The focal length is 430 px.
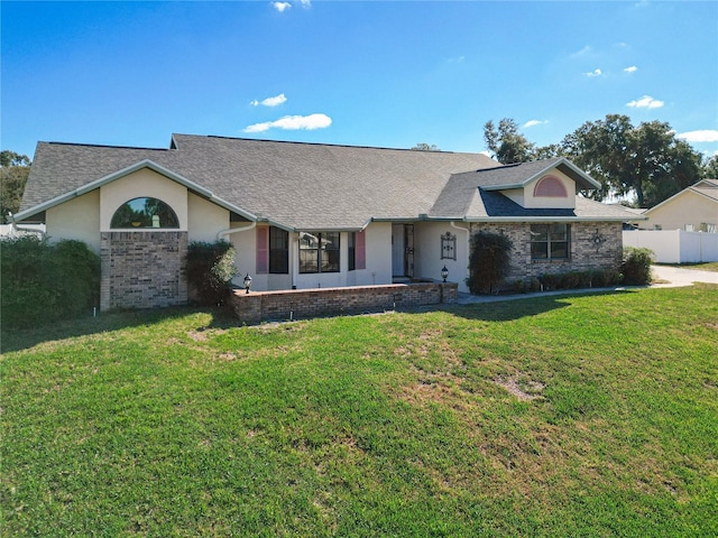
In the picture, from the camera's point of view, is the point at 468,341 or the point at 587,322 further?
the point at 587,322

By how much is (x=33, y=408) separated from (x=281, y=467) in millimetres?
3796

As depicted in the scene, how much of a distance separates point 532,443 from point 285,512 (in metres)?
3.73

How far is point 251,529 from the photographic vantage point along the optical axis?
462 centimetres

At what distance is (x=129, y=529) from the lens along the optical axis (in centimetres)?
448

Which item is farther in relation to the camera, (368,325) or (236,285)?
(236,285)

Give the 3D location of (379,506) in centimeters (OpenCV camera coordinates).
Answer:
(24, 277, 505)

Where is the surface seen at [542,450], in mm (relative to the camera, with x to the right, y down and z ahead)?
(2676, 2643, 6305)

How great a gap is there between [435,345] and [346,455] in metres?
3.89

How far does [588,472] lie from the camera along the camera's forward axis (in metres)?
5.99

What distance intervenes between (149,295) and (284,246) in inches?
179

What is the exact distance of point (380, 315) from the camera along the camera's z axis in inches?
443

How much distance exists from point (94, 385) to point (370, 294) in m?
6.88

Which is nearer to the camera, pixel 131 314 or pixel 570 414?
pixel 570 414

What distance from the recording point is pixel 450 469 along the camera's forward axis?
5723 millimetres

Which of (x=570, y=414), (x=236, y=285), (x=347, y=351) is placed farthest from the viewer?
(x=236, y=285)

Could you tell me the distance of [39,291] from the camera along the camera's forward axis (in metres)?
9.52

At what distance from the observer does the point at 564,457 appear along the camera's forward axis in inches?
245

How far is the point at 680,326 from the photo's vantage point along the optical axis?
11.0 meters

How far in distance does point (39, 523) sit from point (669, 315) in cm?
1390

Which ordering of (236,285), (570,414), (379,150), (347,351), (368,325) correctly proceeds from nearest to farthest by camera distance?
1. (570,414)
2. (347,351)
3. (368,325)
4. (236,285)
5. (379,150)

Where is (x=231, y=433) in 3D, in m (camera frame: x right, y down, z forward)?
(-1.75, 2.26, 5.95)

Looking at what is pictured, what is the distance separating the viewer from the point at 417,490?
5340mm
